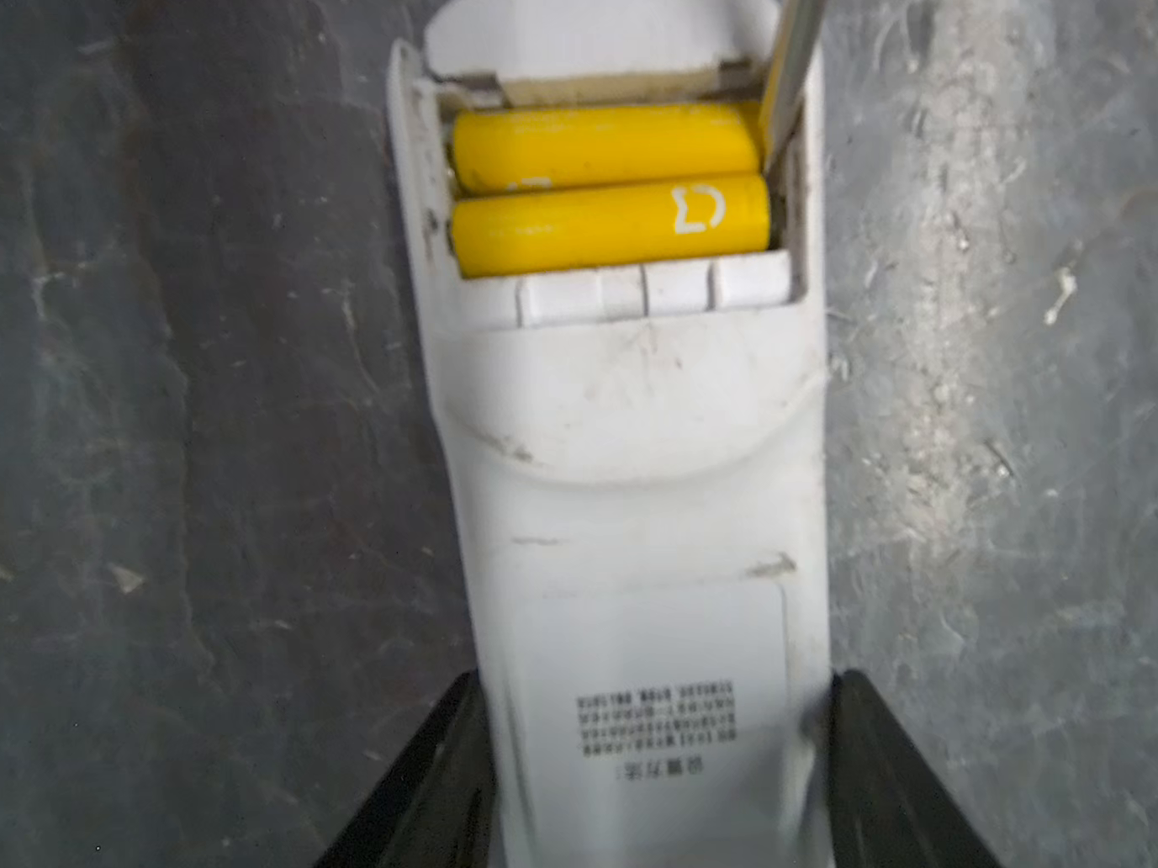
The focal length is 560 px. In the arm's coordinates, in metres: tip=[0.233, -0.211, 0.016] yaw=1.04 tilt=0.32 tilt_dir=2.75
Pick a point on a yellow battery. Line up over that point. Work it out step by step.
Yellow battery: pixel (563, 230)
Going straight down, the gripper lands at: (655, 713)
Gap right in the image ≈ -0.012 m
Gap up in the image ≈ 0.073 m
Image right, in the arm's axes = (cos(yaw), sin(yaw)) = (cos(1.04), sin(1.04)) = (0.506, 0.862)
Image up, in the arm's axes = (-sin(yaw), cos(yaw)) = (-0.862, 0.506)
Move = gap right × image right + gap up × image up = -0.012 × (0.506, 0.862) + 0.073 × (-0.862, 0.506) = (-0.069, 0.027) m
New position = tip + move = (0.233, -0.211) + (-0.069, 0.027) = (0.164, -0.184) m
Length of the move = √((-0.069)² + 0.027²) = 0.074 m
Lined up before moving (within 0.02 m)? 0.074 ≥ 0.02, so no
